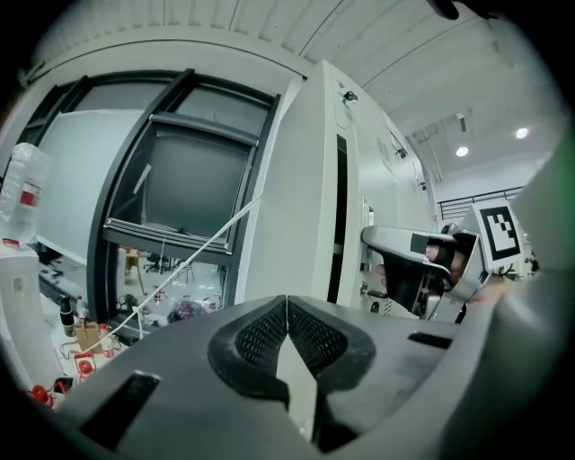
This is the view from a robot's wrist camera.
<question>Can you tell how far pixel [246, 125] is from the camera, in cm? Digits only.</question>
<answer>99.7</answer>
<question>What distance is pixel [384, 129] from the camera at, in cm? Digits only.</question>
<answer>37.9</answer>
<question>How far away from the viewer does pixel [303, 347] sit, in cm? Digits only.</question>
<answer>8.3</answer>
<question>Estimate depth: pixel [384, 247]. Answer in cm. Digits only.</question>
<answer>13.1</answer>
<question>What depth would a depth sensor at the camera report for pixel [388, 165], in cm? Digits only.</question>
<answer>32.5</answer>
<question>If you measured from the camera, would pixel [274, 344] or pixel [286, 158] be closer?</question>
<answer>pixel [274, 344]</answer>
